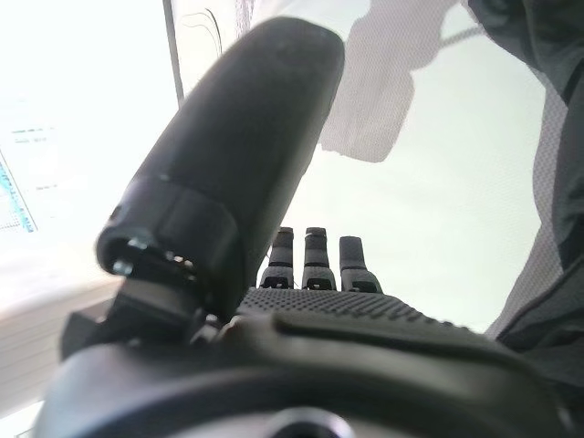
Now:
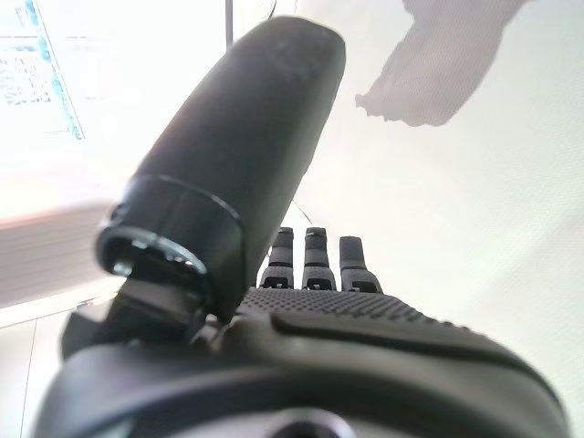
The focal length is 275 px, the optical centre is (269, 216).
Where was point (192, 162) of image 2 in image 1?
on the gripper
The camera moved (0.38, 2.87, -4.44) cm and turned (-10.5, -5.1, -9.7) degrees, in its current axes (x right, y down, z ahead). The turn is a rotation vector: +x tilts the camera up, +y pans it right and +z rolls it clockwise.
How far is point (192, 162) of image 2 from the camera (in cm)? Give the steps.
Match in image 1: it moves with the camera, so can't triangulate
Depth ≈ 5.1 cm
